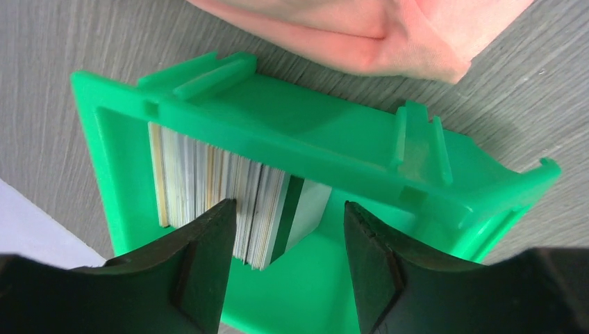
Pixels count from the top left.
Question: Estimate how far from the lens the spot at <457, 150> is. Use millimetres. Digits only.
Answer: 121

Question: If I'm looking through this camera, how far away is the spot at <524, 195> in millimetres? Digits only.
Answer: 100

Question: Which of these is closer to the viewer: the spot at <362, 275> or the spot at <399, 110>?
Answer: spot at <362, 275>

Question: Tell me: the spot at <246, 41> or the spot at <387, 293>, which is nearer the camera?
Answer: spot at <387, 293>

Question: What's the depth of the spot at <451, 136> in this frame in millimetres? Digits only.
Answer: 140

